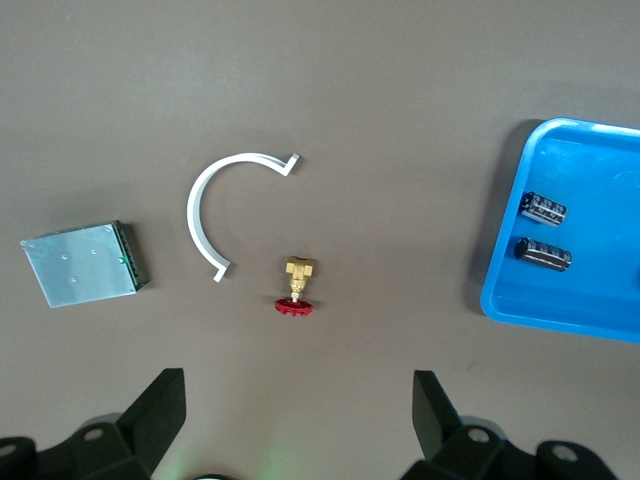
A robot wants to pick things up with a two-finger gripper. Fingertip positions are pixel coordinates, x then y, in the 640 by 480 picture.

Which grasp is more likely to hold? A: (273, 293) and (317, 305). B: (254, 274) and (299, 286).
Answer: A

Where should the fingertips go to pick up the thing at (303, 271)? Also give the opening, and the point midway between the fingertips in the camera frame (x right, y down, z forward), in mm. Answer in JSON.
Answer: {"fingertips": [[282, 280], [312, 287]], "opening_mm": 41, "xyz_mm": [-35, 54, 529]}

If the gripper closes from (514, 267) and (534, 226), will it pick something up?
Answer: Yes

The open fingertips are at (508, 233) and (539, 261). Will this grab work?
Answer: No

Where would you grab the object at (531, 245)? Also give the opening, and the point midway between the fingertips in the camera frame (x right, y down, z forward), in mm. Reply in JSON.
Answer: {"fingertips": [[531, 268], [546, 234]], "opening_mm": 49, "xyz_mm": [284, 10, 507]}

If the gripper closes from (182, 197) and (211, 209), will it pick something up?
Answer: Yes

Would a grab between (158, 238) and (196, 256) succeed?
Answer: No

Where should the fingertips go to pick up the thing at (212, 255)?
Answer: [[193, 175], [213, 189]]

